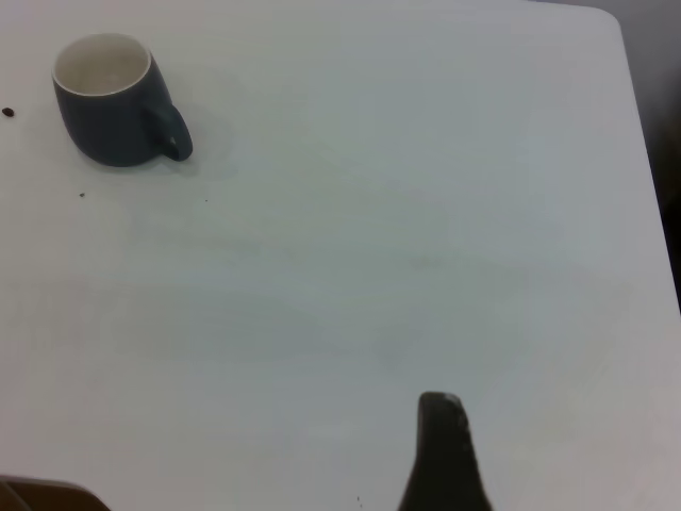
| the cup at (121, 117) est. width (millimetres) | 94 |
